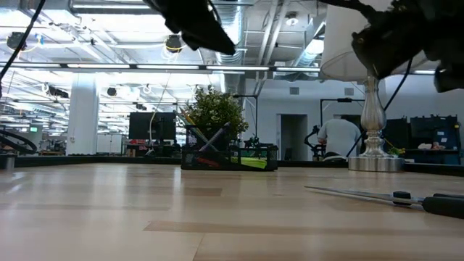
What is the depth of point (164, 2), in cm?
30.5
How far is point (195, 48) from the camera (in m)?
0.412
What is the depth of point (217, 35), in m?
0.302
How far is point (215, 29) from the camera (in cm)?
30.0
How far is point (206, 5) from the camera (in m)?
0.290
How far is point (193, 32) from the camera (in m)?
0.297
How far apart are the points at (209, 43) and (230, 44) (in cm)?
4.9
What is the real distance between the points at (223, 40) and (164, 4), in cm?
8.9
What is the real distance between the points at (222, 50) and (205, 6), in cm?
6.4
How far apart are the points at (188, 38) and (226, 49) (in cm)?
6.2
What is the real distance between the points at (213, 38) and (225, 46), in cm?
1.9
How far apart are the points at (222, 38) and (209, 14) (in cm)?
3.3
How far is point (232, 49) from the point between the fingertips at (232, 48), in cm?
1.4
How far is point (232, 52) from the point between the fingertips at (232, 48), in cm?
1.4
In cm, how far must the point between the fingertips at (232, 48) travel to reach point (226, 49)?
1.7
